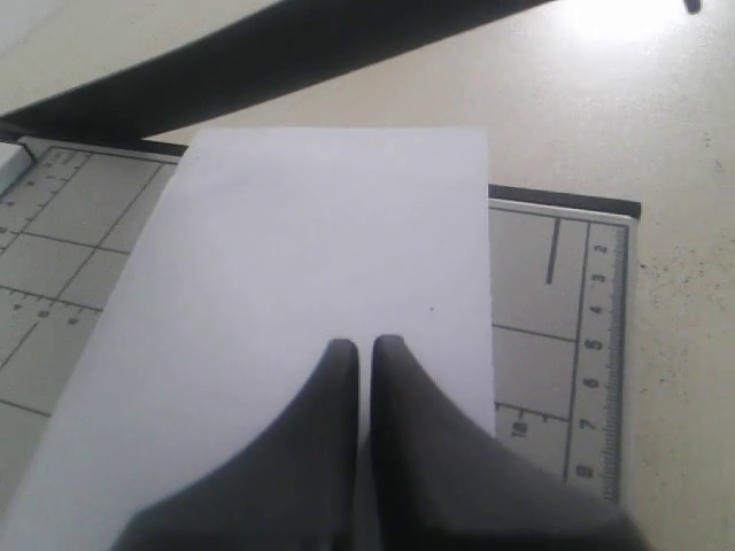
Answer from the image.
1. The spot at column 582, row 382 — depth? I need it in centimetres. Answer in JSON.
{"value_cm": 12.8}
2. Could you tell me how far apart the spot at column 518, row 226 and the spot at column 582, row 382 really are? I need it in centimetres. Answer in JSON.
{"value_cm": 4.9}
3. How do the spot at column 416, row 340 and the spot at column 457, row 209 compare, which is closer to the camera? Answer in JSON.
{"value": "spot at column 416, row 340"}
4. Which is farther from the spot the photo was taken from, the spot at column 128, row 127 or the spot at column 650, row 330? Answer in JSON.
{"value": "spot at column 128, row 127"}
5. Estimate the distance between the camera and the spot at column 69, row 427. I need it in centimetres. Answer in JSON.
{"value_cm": 13.7}
